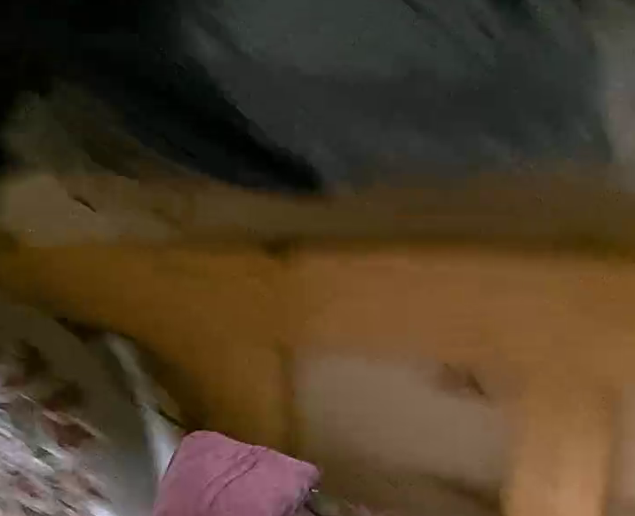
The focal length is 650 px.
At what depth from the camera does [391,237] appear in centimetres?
30.4

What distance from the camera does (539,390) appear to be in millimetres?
279

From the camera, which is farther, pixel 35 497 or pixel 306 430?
pixel 306 430

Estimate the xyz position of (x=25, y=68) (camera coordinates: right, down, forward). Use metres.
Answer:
(-0.138, -0.099, 0.295)

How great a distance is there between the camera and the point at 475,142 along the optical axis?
240mm

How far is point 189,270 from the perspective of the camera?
1.255ft

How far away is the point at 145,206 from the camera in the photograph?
390 millimetres

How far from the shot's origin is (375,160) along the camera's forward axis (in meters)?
0.264

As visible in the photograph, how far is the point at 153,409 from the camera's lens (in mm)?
324

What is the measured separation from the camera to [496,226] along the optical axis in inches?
10.74

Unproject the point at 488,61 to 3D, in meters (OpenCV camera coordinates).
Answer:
(0.059, -0.067, 0.211)

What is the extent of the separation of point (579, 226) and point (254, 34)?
0.481 ft

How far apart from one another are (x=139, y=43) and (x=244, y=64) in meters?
0.061

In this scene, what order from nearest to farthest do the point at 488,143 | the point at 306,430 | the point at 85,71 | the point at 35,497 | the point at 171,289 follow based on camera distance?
the point at 488,143, the point at 35,497, the point at 85,71, the point at 306,430, the point at 171,289

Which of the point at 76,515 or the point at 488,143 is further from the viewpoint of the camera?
the point at 76,515

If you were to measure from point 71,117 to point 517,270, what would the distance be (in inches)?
9.44

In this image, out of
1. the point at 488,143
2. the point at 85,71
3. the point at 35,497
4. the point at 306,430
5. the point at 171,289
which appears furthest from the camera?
the point at 171,289

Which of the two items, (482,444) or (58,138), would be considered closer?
(482,444)

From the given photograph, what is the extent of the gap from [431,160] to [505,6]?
7.6 centimetres

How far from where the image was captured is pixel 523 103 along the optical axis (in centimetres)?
21.6

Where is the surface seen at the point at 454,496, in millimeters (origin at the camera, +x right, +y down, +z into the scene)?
(65, 105, 283)

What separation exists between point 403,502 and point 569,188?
0.153 meters

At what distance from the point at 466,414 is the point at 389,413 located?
4.2cm
